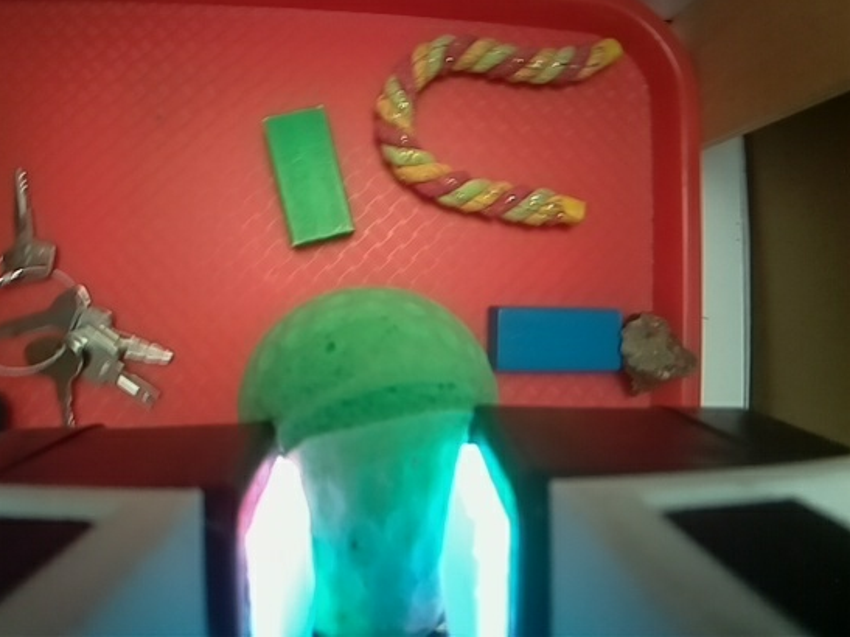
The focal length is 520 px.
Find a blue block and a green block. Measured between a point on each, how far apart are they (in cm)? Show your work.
Blue block: at (530, 341), depth ≈ 24.2 cm
Green block: at (299, 139), depth ≈ 24.6 cm
Difference in the image plane ≈ 14.7 cm
Depth difference = 24.6 − 24.2 = 0.4 cm
Distance = √(difference in the image plane² + depth difference²) = √(14.7² + 0.4²) = 14.7 cm
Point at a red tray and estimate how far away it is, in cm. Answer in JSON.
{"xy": [120, 76], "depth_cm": 25.3}
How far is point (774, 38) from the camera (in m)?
0.200
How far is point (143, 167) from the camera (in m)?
0.250
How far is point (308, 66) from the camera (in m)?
0.259
